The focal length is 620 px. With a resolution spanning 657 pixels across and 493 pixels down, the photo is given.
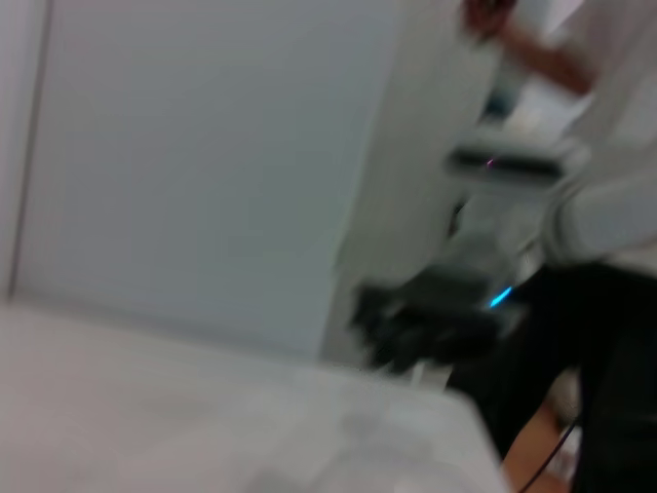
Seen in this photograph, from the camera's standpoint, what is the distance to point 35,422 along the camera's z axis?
0.57 meters

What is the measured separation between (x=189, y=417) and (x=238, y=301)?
189 mm

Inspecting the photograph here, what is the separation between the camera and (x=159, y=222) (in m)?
0.77

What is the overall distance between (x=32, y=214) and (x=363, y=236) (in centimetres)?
117.8

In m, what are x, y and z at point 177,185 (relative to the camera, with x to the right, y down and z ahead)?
(-0.176, -0.078, 0.764)

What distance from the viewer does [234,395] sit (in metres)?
0.71

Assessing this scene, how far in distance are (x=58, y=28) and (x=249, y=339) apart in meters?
0.43

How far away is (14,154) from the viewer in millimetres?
736

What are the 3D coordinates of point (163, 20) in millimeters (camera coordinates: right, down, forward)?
(-182, -264, 726)

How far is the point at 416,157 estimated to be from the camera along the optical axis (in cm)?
181.4

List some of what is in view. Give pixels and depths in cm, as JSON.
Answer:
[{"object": "person", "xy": [634, 354], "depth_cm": 89.9}]

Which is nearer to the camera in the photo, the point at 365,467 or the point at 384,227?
the point at 365,467

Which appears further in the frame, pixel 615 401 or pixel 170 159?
pixel 615 401

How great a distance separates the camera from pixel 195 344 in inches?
31.72

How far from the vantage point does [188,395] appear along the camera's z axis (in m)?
0.69

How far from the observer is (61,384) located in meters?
0.66

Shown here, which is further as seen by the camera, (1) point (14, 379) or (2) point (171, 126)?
(2) point (171, 126)

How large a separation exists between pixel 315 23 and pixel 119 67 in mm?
234
